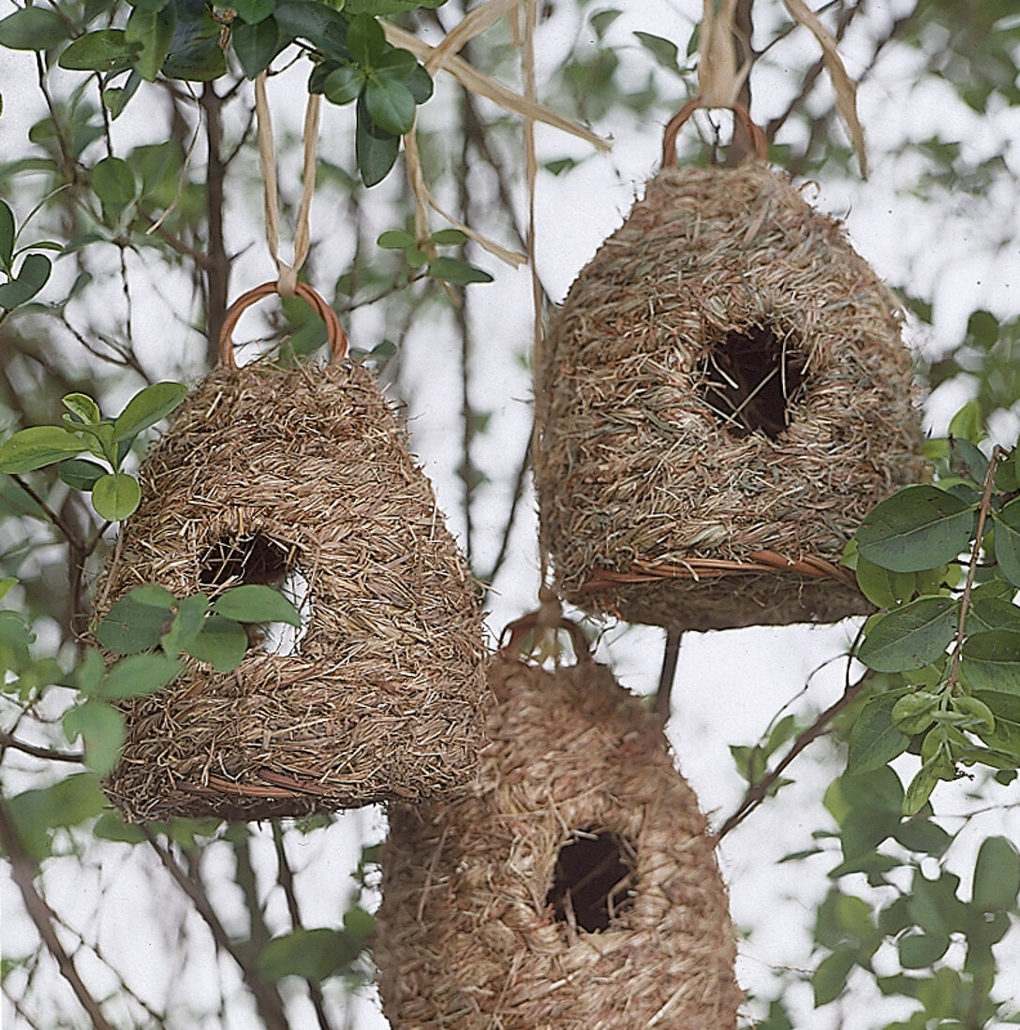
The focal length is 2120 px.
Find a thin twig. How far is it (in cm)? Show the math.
Pixel: (972, 566)
Edges: (950, 689), (997, 444)
Span in pixels = sqrt((997 - 950)**2 + (689 - 444)**2) = 249 px
Real span ~ 7.2 cm
Depth = focal length * real span / span in pixels = 2120 * 7.2 / 249 = 61.3 cm
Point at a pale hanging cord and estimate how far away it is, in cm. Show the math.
Pixel: (272, 185)
Edges: (264, 72), (290, 295)
Span in pixels = sqrt((290 - 264)**2 + (295 - 72)**2) = 225 px
Real span ~ 7.2 cm
Depth = focal length * real span / span in pixels = 2120 * 7.2 / 225 = 67.8 cm
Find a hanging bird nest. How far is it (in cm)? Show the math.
Pixel: (352, 576)
Edges: (270, 287), (316, 811)
Span in pixels = sqrt((316 - 270)**2 + (811 - 287)**2) = 526 px
Real span ~ 15.8 cm
Depth = focal length * real span / span in pixels = 2120 * 15.8 / 526 = 63.7 cm
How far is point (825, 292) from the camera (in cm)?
69.0
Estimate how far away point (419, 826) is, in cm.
70.5
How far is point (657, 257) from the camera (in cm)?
69.7
